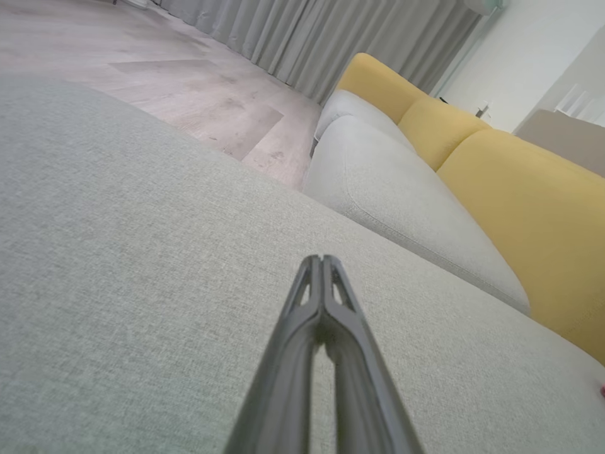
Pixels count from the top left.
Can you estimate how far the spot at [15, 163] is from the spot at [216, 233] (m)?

Looks like 0.136 metres.

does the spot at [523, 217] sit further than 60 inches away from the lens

No

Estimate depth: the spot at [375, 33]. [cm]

Roughly 315.3 centimetres.

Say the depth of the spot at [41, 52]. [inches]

It's about 45.8 inches away.

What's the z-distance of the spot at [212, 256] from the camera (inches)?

Roughly 8.6 inches.

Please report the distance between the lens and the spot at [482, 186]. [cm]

Looks like 118.8 centimetres.

